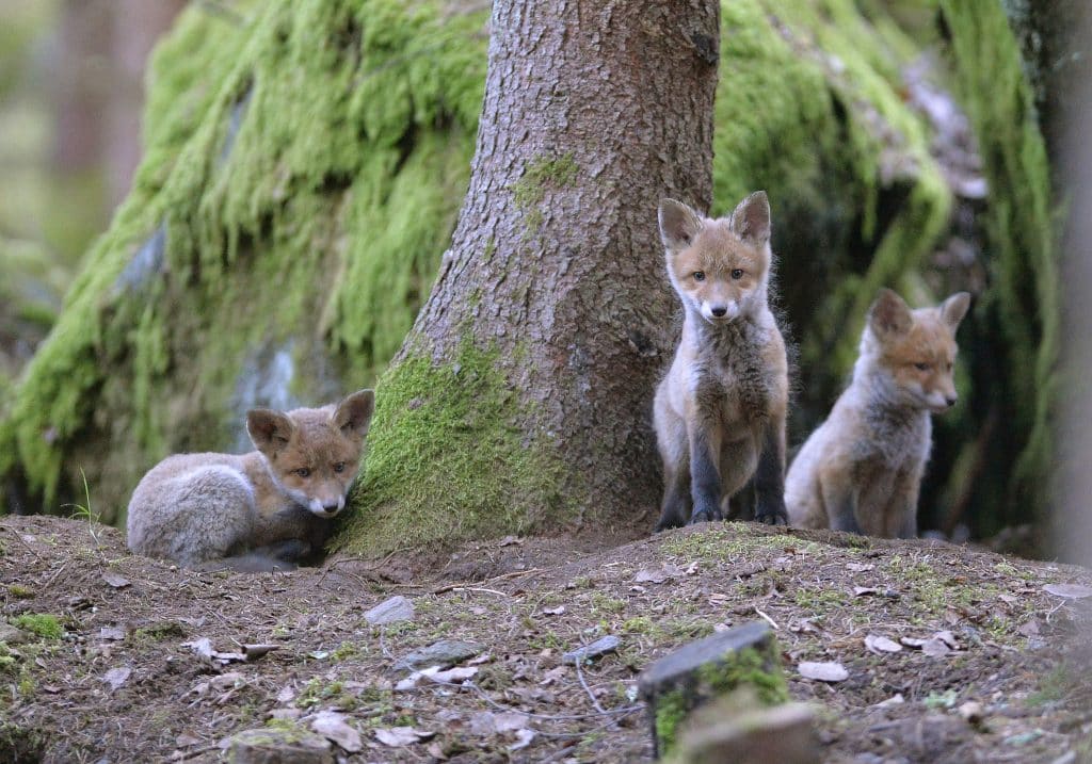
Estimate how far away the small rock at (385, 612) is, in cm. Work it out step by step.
Opposite edges: (363, 616), (413, 605)
Real size: about 23.2 cm
Size in the image = sqrt((413 - 363)^2 + (616 - 605)^2) = 51 px
Focal length: about 2150 px
Distance = focal length * real size / size in the image = 2150 * 23.2 / 51 = 978.0 cm
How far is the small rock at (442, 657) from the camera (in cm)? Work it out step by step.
Opposite edges: (396, 659), (481, 649)
Real size: about 34.0 cm
Size in the image = sqrt((481 - 396)^2 + (659 - 649)^2) = 86 px
Distance = focal length * real size / size in the image = 2150 * 34.0 / 86 = 850.0 cm
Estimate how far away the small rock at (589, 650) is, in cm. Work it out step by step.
Opposite edges: (563, 663), (620, 638)
Real size: about 24.1 cm
Size in the image = sqrt((620 - 563)^2 + (663 - 638)^2) = 62 px
Distance = focal length * real size / size in the image = 2150 * 24.1 / 62 = 835.7 cm
